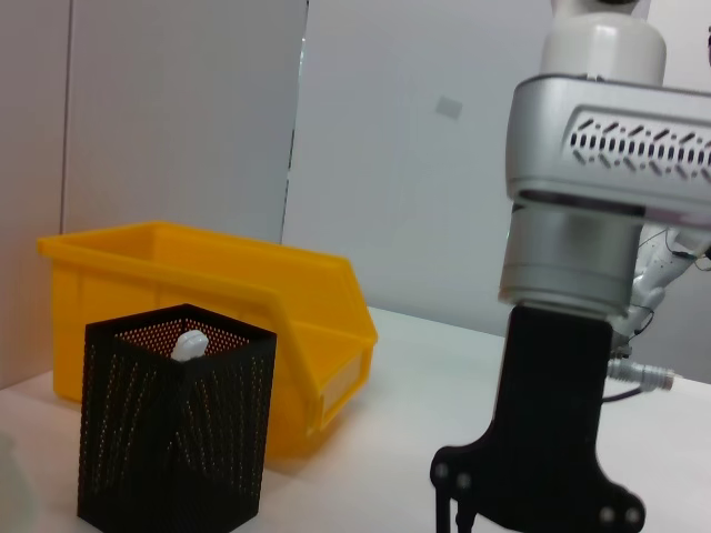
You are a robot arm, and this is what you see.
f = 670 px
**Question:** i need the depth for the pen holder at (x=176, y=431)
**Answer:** 322 mm

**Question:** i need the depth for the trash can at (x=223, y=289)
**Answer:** 429 mm

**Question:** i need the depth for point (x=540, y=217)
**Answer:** 275 mm

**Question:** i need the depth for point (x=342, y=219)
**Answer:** 884 mm

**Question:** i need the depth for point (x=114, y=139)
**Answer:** 569 mm

